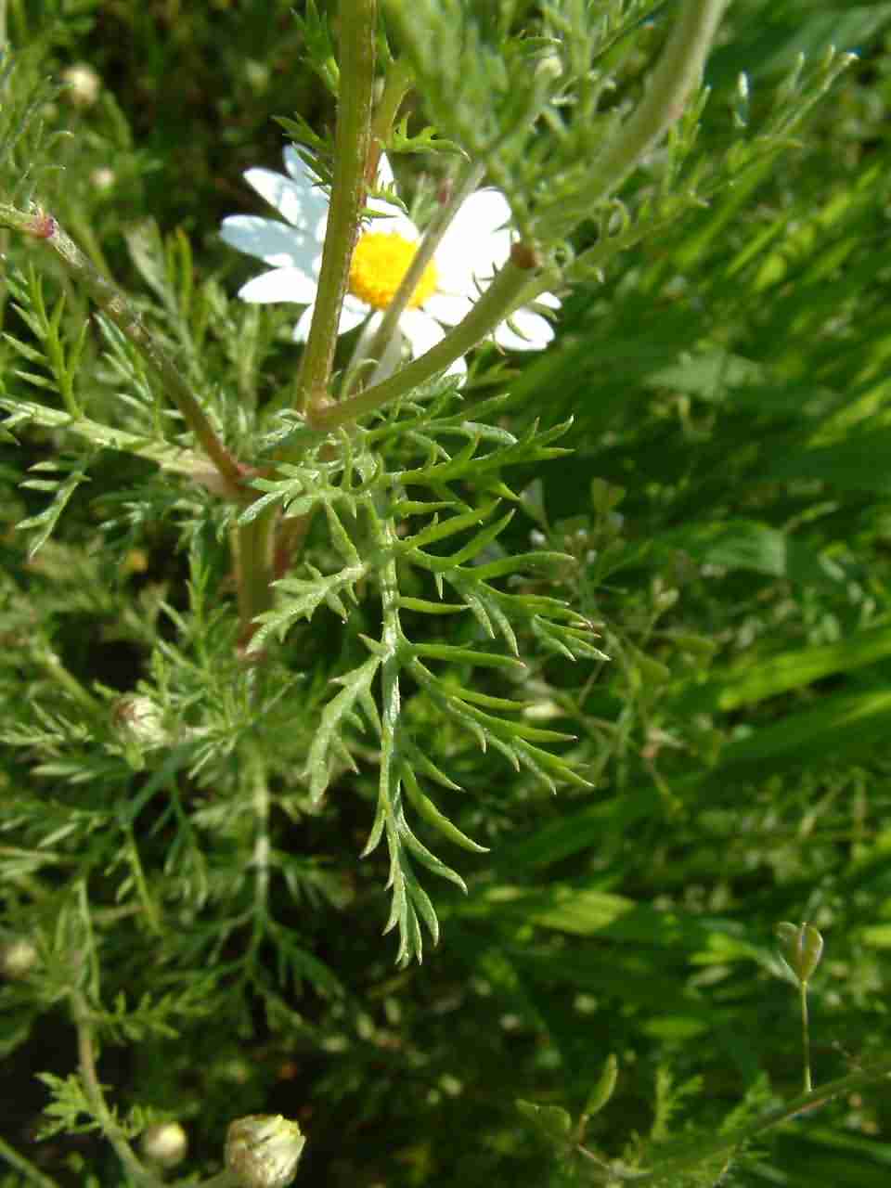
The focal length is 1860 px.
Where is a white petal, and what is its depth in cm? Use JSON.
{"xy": [271, 242], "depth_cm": 16.3}
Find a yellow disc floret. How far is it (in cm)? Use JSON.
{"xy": [386, 270], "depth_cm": 16.4}
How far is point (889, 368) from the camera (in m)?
0.214
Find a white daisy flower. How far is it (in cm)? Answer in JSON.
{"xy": [381, 262], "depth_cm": 16.4}
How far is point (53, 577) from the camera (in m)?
0.205
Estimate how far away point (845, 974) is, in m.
0.211
